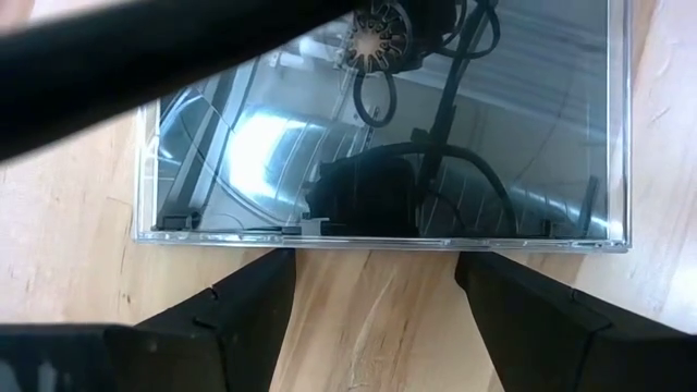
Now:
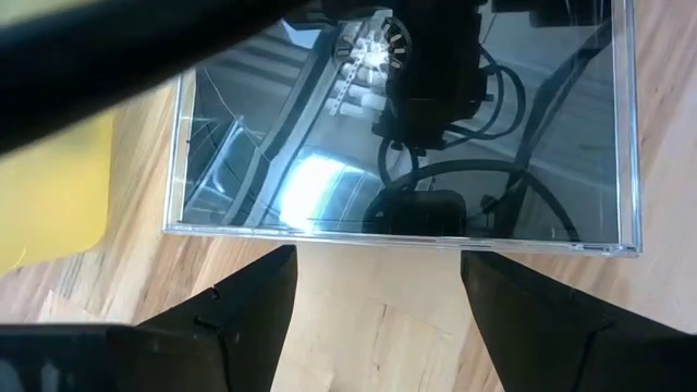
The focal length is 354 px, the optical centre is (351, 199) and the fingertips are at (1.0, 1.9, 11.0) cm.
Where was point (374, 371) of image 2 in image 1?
[123, 304]
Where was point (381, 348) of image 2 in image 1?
[132, 273]
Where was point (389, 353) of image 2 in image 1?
[143, 282]
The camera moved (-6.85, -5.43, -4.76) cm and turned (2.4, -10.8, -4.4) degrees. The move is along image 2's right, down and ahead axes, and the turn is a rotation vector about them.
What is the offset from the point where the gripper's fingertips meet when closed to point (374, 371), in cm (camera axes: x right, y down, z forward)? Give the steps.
Same point in image 1: (123, 304)
Lens distortion: small
Corrected for the turn = (123, 304) rotated by (-2.4, 10.8, 4.4) degrees = (199, 295)
Shift in x = 199 - 374 = -175 px
Pixels from centre = 199 - 351 = -152 px
Depth = (focal length * move right - pixels from centre * move ahead) / shift = (354 * (-6.85) - (-152) * (-4.76)) / (-175) = (-2424.9 - 723.52) / (-175) = -3148.42 / (-175) = 18.0 cm
Right of the camera = (x - centre x) * depth / focal length = (374 - 351) * 18.0 / 354 = 1.2 cm
Down from the camera = (y - centre y) * depth / focal length = (371 - 199) * 18.0 / 354 = 8.7 cm
Offset = (right, down, depth) - fingertips = (1.2, 8.7, 18.0) - (1.0, 1.9, 11.0) = (0.2, 6.8, 7.0) cm
If I closed now, would that point be between the fingertips? no
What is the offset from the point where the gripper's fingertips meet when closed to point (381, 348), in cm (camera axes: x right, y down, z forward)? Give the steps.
Same point in image 1: (132, 273)
Lens distortion: small
Corrected for the turn = (132, 273) rotated by (-2.4, 10.8, 4.4) degrees = (209, 268)
Shift in x = 209 - 381 = -172 px
Pixels from centre = 209 - 351 = -142 px
Depth = (focal length * move right - pixels from centre * move ahead) / shift = (354 * (-6.85) - (-142) * (-4.76)) / (-172) = (-2424.9 - 675.92) / (-172) = -3100.82 / (-172) = 18.0 cm
Right of the camera = (x - centre x) * depth / focal length = (381 - 351) * 18.0 / 354 = 1.5 cm
Down from the camera = (y - centre y) * depth / focal length = (348 - 199) * 18.0 / 354 = 7.6 cm
Offset = (right, down, depth) - fingertips = (1.5, 7.6, 18.0) - (1.0, 1.9, 11.0) = (0.5, 5.7, 7.0) cm
If I closed now, would that point be between the fingertips? no
